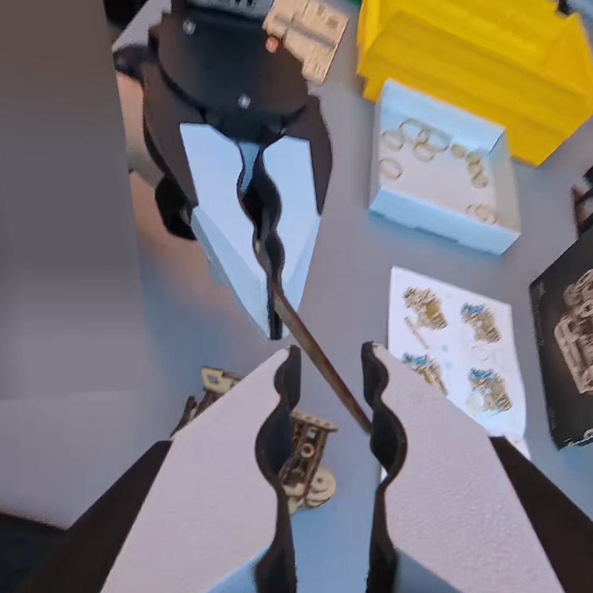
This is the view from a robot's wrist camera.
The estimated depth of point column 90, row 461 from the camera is 29 centimetres.
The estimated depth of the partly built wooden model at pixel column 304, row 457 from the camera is 26 centimetres.
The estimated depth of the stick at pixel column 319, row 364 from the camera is 17 centimetres.
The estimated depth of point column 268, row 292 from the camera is 21 centimetres.
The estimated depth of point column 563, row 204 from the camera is 62 centimetres.
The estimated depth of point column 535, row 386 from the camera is 42 centimetres.
